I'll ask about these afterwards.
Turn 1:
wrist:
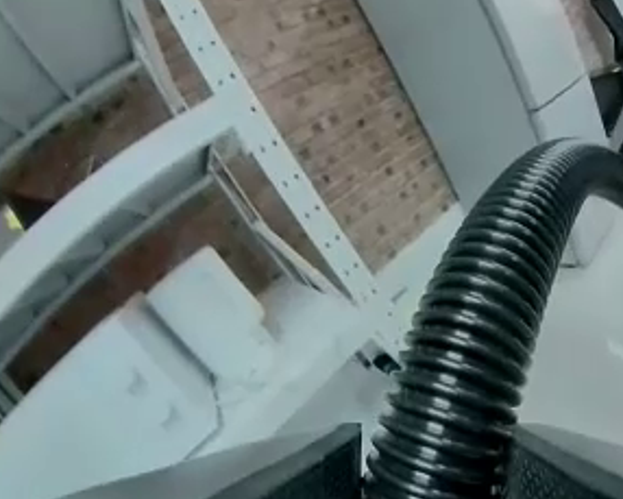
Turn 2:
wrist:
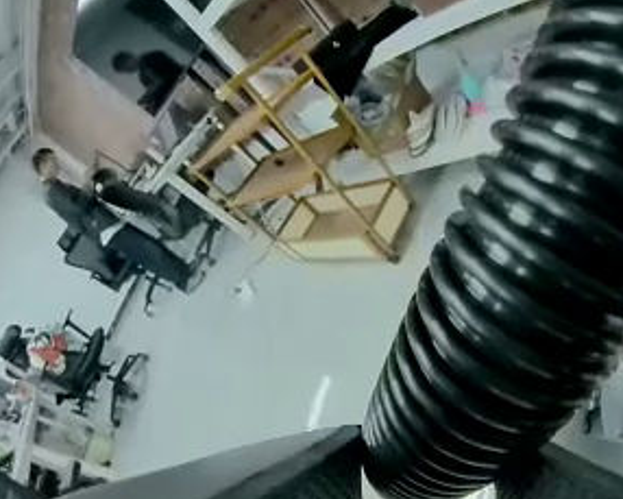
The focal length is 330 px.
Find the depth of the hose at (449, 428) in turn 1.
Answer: 8.3 cm
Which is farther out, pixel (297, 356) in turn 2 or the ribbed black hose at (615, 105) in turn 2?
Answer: Pixel (297, 356) in turn 2
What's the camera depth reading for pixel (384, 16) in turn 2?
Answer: 85.1 cm
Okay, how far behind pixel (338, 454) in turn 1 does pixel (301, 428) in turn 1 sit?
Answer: 98.3 cm
